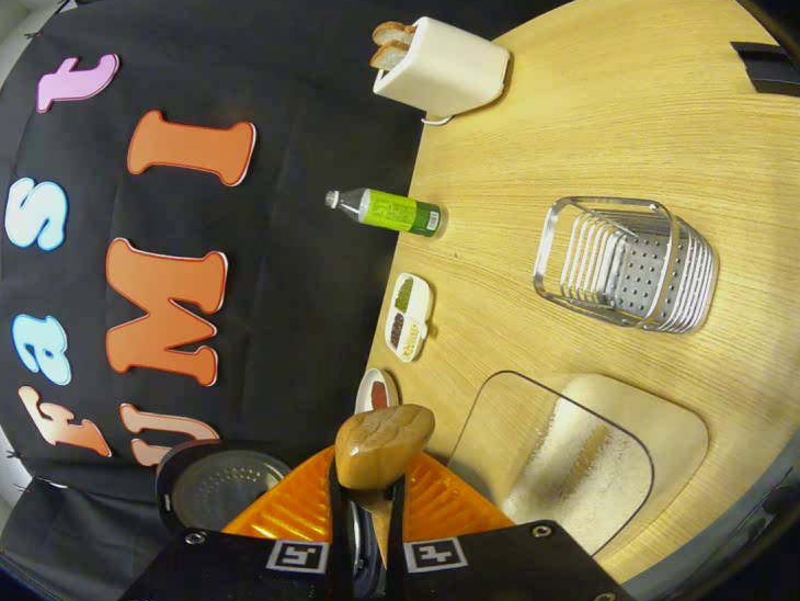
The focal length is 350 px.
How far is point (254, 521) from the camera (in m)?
0.07
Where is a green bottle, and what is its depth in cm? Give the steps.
Pixel: (372, 206)
Edge pixels: (325, 197), (440, 221)
Size in the image = sqrt((440 - 325)^2 + (221 - 197)^2) = 117 px
Actual size: about 19.0 cm
Depth = focal length * actual size / size in the image = 350 * 19.0 / 117 = 56.8 cm
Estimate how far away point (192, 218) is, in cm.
69.0
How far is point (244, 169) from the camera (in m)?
0.69
